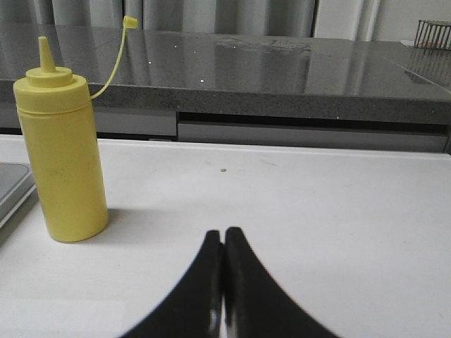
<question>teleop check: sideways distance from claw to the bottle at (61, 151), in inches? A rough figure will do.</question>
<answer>Probably 6in left.</answer>
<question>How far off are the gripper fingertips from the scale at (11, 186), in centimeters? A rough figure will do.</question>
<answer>The gap is 36cm.</answer>
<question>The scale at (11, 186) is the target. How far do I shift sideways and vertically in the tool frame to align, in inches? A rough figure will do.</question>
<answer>It's 9in left and 4in down.</answer>
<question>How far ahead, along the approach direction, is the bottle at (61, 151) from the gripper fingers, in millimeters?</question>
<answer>Around 193mm forward.</answer>
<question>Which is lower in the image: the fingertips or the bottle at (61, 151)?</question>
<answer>The fingertips are lower in the image.</answer>
